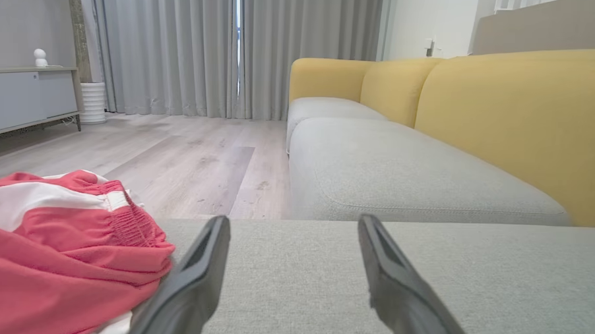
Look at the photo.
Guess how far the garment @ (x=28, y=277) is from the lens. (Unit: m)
0.192
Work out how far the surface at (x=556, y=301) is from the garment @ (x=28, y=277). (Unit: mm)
428
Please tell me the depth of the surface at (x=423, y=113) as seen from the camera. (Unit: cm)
158.3
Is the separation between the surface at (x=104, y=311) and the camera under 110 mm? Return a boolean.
False
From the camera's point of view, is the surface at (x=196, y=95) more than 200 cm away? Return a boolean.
True
